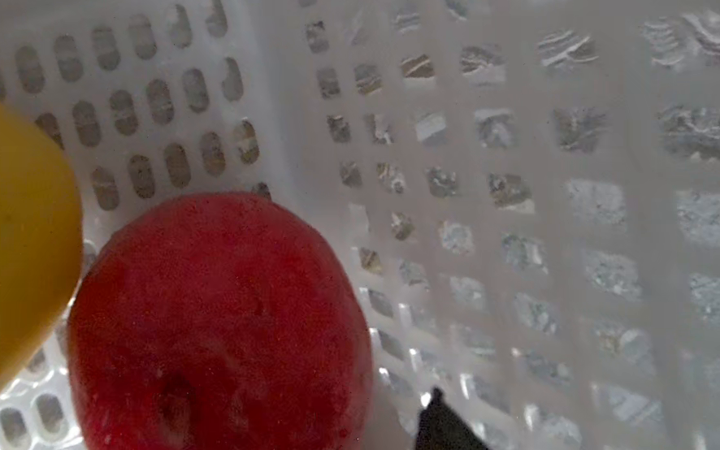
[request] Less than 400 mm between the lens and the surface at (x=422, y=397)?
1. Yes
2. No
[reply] 1
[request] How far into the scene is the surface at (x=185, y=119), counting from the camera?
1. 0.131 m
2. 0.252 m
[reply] 1
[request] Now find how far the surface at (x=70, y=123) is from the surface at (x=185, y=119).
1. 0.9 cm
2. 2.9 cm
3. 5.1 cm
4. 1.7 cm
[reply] 2
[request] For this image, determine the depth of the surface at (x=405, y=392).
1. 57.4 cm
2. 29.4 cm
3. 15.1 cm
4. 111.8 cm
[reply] 3
